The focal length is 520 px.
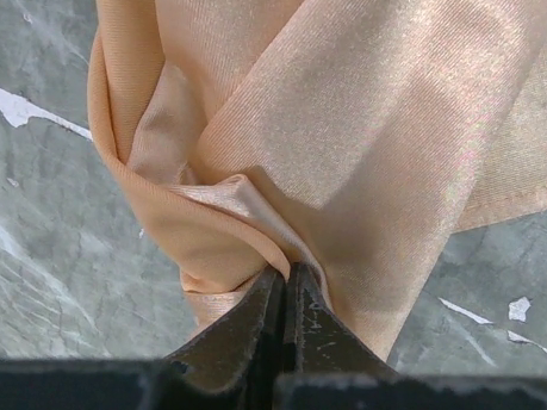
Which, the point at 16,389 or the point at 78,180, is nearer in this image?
the point at 16,389

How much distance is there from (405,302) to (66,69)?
11.6cm

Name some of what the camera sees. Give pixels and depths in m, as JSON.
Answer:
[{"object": "napkin", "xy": [378, 78], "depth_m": 0.115}]

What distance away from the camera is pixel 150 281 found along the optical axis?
0.176 meters

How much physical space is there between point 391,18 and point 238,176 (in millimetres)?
52

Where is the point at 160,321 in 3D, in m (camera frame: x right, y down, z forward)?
(-0.039, 0.041, 0.184)

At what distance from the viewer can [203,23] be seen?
0.403 feet

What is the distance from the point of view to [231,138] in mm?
128

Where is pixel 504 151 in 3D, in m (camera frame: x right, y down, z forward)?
(0.059, -0.013, 0.127)

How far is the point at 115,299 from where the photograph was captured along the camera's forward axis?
0.605ft

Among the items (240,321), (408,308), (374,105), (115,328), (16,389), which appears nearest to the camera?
(16,389)

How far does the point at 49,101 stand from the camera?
15.5 centimetres

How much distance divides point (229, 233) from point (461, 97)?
0.214ft

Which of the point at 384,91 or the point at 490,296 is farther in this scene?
the point at 490,296

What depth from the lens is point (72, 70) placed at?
148 millimetres

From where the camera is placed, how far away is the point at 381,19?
0.357ft

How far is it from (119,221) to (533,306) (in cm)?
13.0

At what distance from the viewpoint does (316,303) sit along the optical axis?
0.356ft
